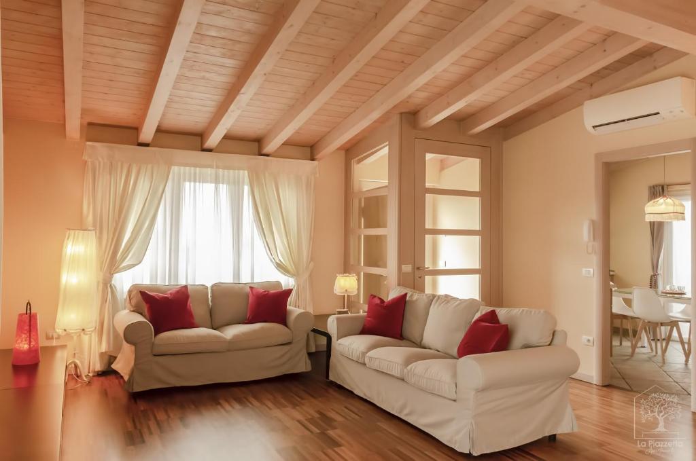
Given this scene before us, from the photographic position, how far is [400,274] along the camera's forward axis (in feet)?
17.9

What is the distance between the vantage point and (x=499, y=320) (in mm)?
3865

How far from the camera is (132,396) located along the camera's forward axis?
4.43 meters

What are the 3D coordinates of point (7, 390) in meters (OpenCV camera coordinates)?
(-1.89, 0.89, 2.93)

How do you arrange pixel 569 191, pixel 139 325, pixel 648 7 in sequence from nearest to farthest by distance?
pixel 648 7
pixel 139 325
pixel 569 191

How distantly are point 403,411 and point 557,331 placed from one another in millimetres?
1223

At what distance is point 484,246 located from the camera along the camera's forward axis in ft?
19.5

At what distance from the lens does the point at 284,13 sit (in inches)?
134

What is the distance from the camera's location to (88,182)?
5.11 meters

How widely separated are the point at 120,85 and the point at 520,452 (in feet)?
13.5

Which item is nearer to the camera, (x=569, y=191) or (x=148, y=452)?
(x=148, y=452)

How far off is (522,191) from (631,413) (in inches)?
101

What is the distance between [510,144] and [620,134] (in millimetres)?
1353

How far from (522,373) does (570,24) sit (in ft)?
8.01

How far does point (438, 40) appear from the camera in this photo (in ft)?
13.4

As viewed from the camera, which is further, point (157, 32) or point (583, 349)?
point (583, 349)

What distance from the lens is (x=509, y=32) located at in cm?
407

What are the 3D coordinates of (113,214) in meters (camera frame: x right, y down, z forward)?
(-2.30, -0.16, 5.21)

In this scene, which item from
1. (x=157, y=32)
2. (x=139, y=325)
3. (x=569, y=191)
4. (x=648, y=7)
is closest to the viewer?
(x=648, y=7)

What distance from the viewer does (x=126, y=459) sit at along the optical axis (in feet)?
10.3

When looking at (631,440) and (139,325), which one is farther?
(139,325)

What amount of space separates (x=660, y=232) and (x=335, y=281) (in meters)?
4.37

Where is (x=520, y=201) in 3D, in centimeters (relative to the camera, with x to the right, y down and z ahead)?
(192, -32, 588)
